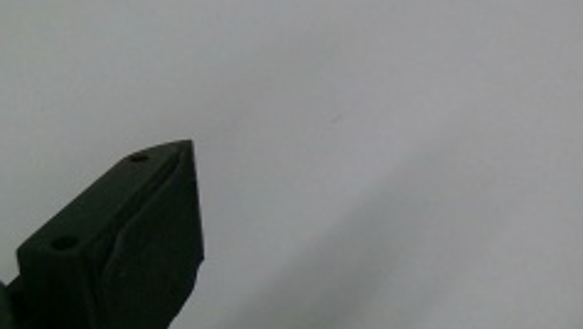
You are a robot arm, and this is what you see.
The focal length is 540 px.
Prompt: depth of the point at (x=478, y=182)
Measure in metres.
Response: around 0.192 metres

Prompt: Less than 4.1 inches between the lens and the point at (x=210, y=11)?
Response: nope

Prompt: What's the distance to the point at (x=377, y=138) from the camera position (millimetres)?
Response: around 194 millimetres

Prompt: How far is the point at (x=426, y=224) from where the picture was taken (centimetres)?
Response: around 18.2 centimetres

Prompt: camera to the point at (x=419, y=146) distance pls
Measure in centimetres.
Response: around 19.5 centimetres

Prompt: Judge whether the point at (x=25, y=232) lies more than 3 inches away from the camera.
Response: yep

